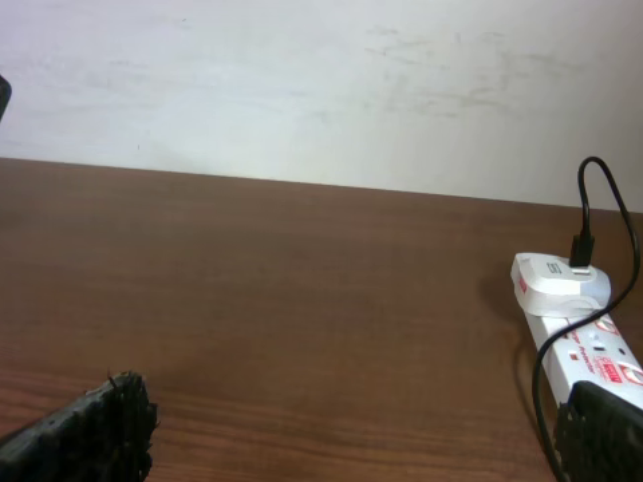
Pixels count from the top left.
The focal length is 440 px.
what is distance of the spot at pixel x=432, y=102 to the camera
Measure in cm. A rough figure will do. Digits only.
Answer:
55
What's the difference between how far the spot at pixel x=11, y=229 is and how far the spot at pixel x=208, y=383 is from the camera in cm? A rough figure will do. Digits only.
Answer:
19
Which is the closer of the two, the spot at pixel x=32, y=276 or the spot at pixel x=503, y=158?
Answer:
spot at pixel x=32, y=276
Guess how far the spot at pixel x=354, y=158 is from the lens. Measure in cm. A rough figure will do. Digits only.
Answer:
60
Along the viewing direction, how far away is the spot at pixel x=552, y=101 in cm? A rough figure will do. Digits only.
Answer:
52
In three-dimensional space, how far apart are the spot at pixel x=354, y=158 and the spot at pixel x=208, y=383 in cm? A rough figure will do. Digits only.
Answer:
38
